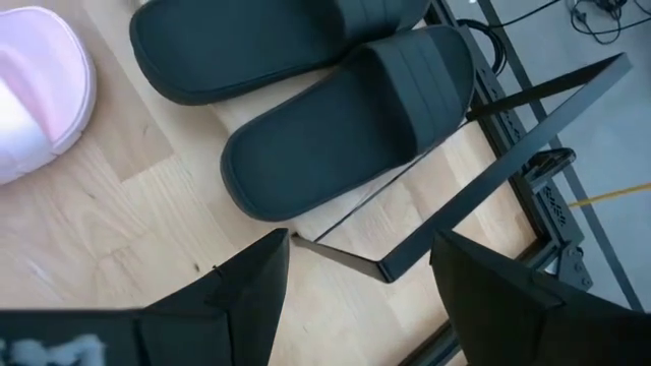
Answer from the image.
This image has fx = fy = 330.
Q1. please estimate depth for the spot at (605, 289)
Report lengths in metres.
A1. Roughly 1.572 metres

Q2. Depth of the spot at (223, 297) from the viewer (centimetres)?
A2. Roughly 6.2 centimetres

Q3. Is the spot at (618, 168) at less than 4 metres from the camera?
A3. Yes

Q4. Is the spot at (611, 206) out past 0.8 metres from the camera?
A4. Yes

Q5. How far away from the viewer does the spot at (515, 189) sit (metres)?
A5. Roughly 0.385 metres

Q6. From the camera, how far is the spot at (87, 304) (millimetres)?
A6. Roughly 254 millimetres

